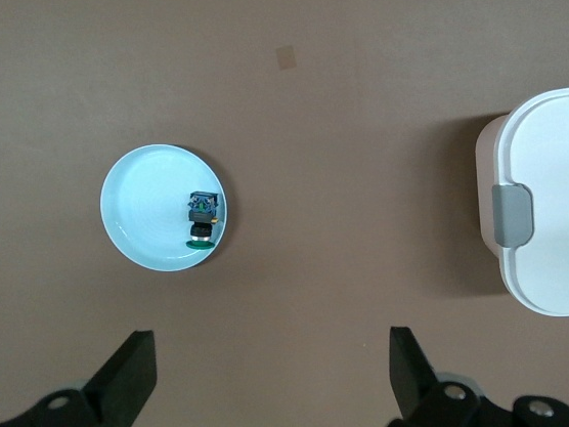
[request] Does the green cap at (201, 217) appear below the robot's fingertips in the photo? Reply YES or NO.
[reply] NO
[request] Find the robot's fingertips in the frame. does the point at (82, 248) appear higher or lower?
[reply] Higher
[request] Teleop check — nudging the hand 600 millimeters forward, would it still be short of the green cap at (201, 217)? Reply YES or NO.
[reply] NO
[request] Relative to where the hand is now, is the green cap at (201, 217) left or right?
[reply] Left
